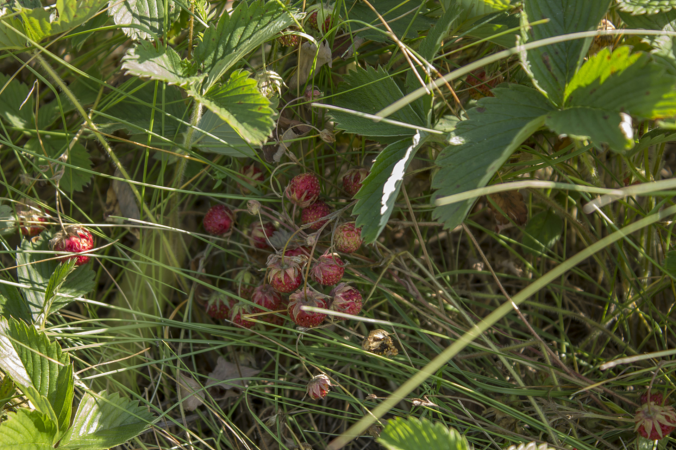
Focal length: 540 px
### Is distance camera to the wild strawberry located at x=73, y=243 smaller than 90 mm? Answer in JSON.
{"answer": false}

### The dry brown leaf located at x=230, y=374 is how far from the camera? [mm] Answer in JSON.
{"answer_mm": 196}

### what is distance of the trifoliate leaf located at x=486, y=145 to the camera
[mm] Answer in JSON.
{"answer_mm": 149}

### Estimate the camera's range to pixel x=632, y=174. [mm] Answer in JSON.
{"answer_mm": 180}

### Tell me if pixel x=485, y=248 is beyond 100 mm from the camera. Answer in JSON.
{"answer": true}

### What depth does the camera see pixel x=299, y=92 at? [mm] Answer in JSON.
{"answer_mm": 185}

